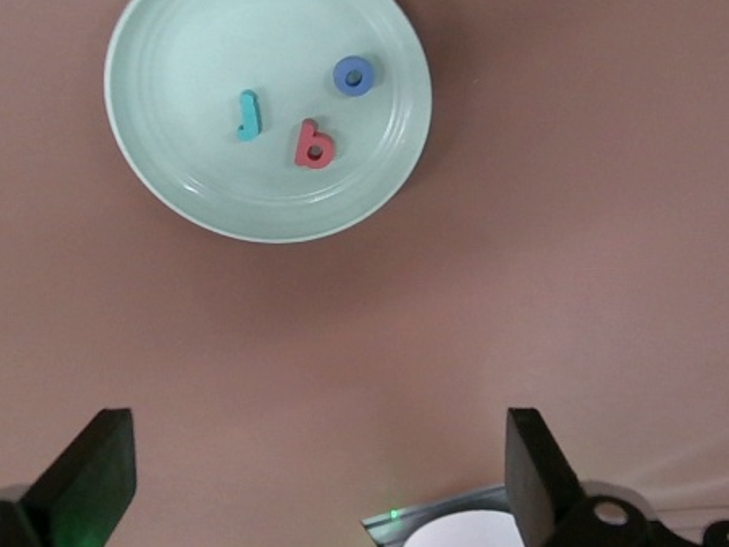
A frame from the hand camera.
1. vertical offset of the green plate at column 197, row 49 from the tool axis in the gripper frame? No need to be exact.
up: 13 centimeters
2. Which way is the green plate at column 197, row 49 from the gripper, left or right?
left
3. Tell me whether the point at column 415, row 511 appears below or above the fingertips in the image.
below
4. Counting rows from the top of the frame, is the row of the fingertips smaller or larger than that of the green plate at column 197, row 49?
larger
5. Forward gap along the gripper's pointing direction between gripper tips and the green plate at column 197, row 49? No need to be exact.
~23 centimeters
